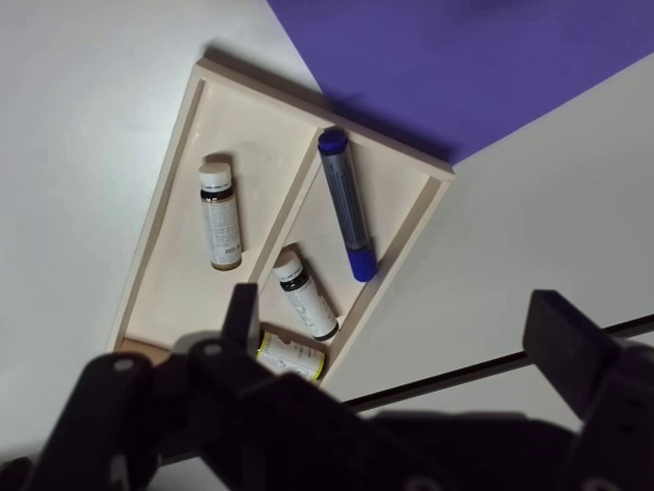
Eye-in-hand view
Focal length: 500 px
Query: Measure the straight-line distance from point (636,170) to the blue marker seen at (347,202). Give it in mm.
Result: 213 mm
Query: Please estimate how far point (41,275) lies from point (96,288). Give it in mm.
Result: 44 mm
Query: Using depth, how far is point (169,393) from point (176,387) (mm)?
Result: 2 mm
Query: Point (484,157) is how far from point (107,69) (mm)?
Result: 261 mm
